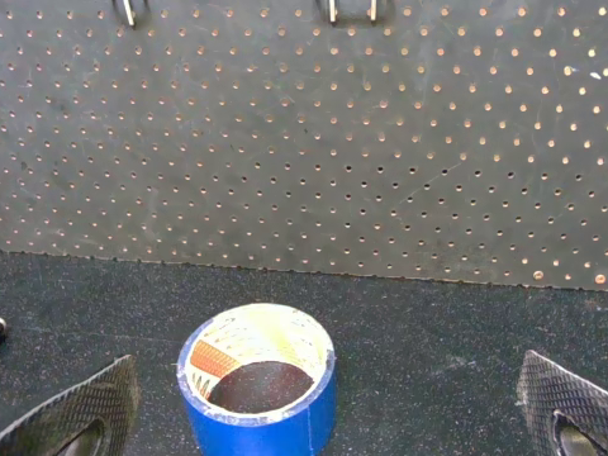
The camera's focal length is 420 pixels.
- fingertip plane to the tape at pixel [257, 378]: 13 cm.
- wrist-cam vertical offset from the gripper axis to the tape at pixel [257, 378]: Down 15 cm.
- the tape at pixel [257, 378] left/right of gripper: Left.
